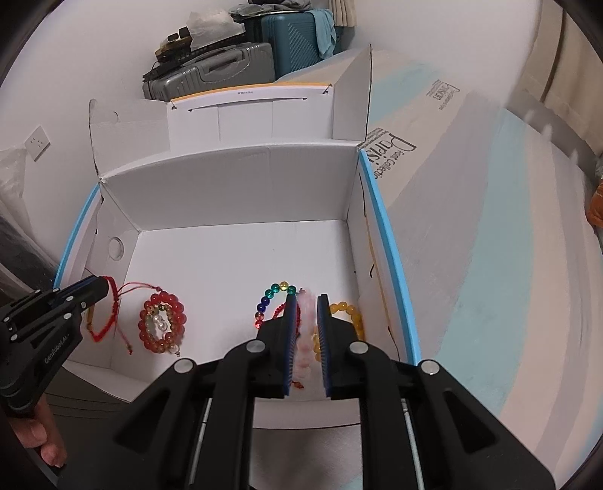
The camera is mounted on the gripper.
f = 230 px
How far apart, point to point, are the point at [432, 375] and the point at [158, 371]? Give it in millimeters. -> About 279 mm apart.
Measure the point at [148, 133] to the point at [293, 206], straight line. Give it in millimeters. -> Looks like 312 mm.
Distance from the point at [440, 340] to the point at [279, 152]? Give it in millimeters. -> Somewhere around 273 mm.
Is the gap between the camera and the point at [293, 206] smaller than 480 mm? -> yep
